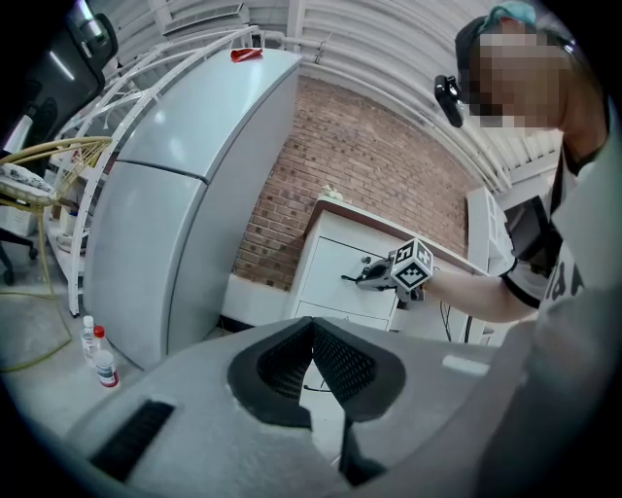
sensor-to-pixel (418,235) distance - 391 mm.
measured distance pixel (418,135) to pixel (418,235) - 1840 mm.
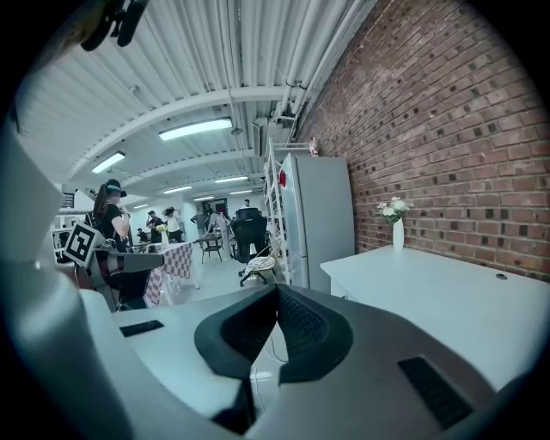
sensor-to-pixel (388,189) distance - 740 mm.
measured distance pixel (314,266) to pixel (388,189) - 838 mm.
